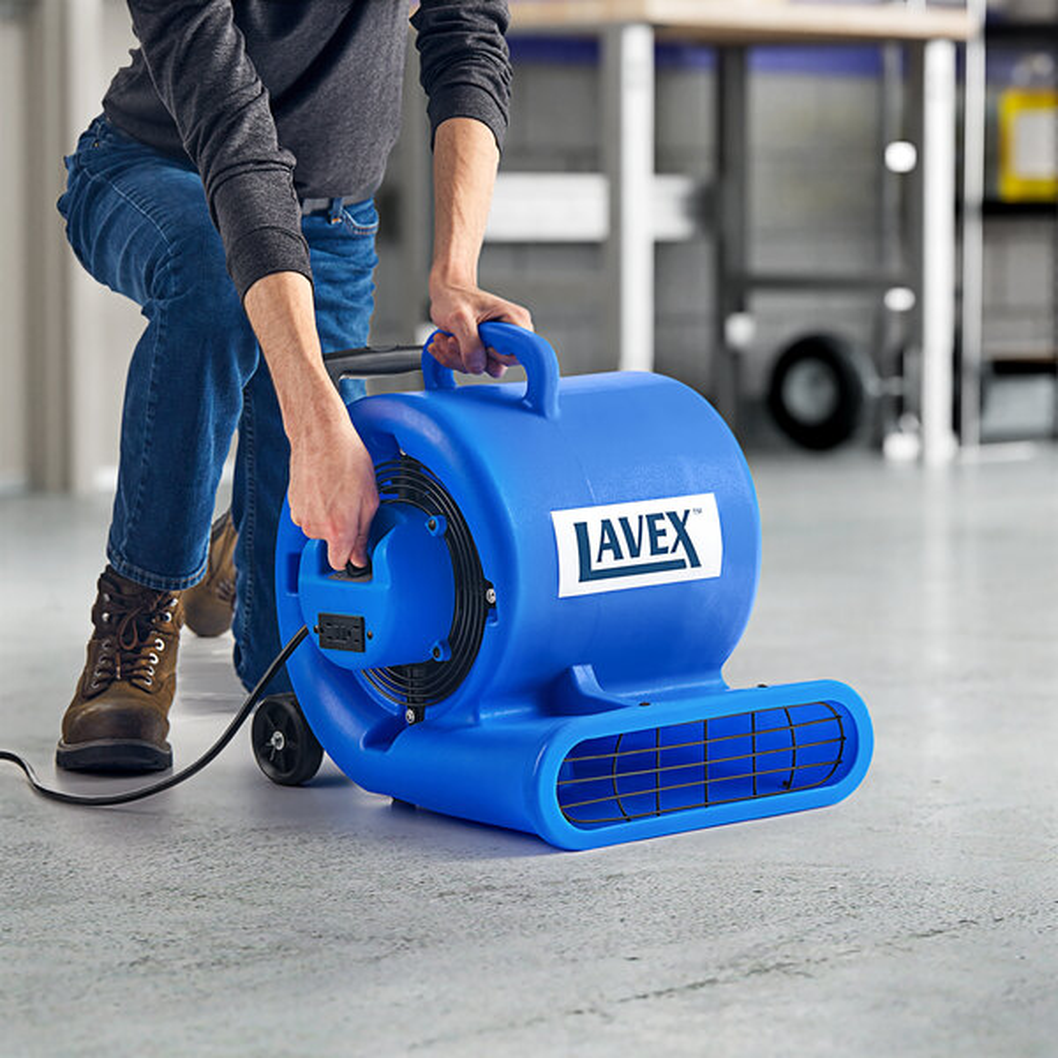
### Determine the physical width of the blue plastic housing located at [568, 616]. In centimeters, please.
Approx. 40.3 centimeters.

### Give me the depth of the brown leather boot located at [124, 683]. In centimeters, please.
Approx. 281.7 centimeters.

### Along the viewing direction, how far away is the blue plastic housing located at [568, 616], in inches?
Approx. 99.7 inches.

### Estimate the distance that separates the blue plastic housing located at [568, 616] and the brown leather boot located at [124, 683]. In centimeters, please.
Approx. 49.5 centimeters.

